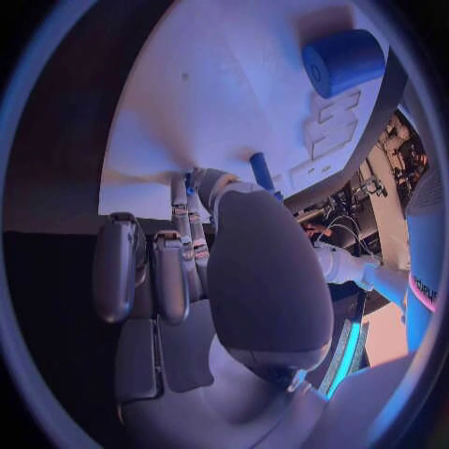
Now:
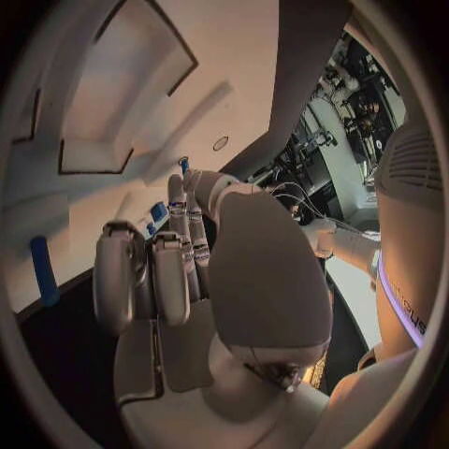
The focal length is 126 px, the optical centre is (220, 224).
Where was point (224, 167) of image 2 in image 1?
[311, 188]
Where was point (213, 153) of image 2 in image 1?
[318, 174]
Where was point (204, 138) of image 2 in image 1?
[323, 164]
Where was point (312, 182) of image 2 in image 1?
[361, 229]
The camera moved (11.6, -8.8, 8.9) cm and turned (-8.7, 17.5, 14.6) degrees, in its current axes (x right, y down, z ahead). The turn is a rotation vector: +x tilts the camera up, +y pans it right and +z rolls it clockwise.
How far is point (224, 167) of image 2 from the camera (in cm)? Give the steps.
In image 1: (311, 188)
Lens distortion: too large to triangulate
Estimated depth ~ 25.2 cm
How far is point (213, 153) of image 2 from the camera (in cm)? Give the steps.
In image 1: (318, 174)
Lens distortion: too large to triangulate
Estimated depth ~ 15.9 cm
